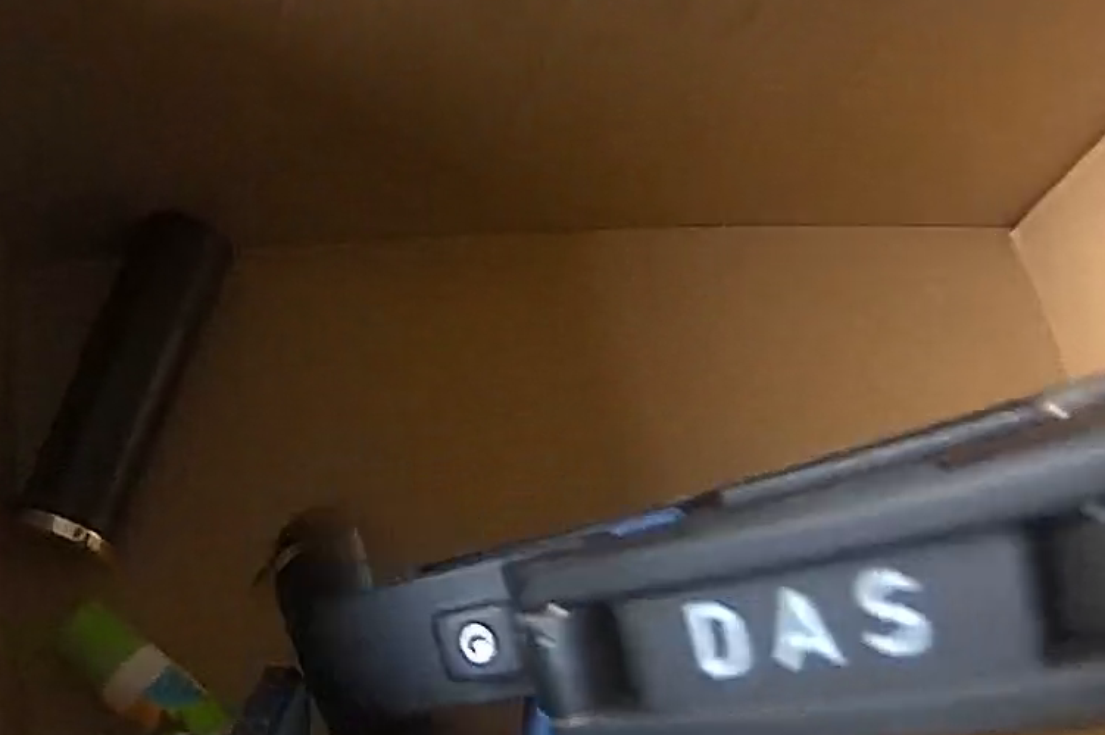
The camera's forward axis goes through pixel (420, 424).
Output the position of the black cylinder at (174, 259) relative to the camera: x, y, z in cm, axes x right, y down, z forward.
(-5.5, -4.1, 24.4)
